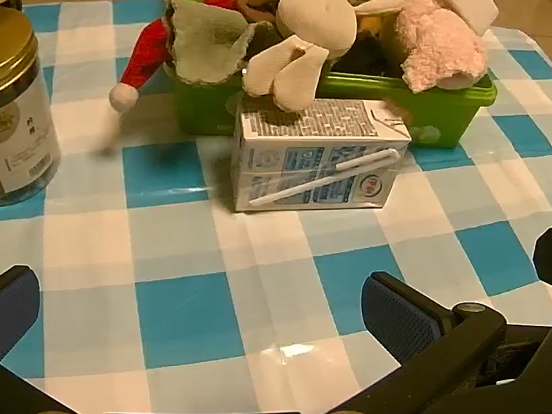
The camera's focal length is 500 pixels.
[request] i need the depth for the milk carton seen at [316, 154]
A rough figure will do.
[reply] 292 mm or so.
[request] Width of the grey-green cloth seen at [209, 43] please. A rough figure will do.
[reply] roughly 43 mm
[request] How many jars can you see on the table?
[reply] One jar
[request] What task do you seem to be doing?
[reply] Possibly picking up the drink carton
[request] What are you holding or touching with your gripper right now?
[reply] My gripper is open and isn't holding anything.
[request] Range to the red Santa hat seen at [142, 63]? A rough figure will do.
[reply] It's roughly 312 mm from the lens.
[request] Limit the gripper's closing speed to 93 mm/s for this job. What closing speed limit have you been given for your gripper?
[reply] My gripper's closing speed is limited to 93 mm/s.
